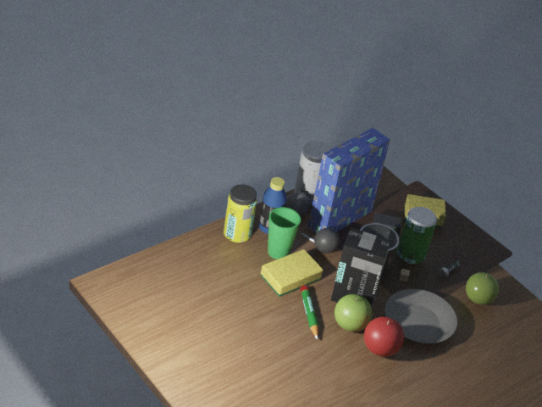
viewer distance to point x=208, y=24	447cm.
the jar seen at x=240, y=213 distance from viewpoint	245cm.
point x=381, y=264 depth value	230cm.
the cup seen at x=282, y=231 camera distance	242cm.
